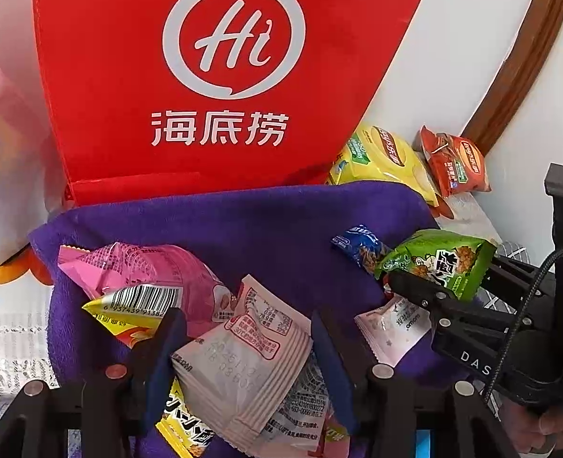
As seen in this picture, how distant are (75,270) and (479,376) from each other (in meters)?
0.231

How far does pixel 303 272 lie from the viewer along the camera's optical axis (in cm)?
23.7

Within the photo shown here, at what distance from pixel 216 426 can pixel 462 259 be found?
0.538 ft

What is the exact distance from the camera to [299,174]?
24.6 cm

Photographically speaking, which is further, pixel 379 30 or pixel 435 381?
pixel 435 381

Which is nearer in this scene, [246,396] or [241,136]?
[246,396]

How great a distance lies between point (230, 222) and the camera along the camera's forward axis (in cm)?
23.2

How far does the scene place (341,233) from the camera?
0.889 feet

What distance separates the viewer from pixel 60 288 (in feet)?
0.451

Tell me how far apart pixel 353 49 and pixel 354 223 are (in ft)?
0.546

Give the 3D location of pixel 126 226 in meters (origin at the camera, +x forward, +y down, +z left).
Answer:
(0.189, -0.003, 0.111)

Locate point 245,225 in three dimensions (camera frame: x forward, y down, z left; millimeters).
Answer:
(238, -3, 30)

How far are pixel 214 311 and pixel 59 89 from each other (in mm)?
154

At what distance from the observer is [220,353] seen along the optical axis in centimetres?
9.7

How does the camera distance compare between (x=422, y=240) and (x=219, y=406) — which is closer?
(x=219, y=406)

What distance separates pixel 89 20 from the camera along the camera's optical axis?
0.306 ft

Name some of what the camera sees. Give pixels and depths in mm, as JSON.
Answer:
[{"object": "purple towel", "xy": [252, 219], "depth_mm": 241}, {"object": "white snack packet", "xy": [247, 366], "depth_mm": 96}]

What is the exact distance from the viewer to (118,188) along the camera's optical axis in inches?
7.45
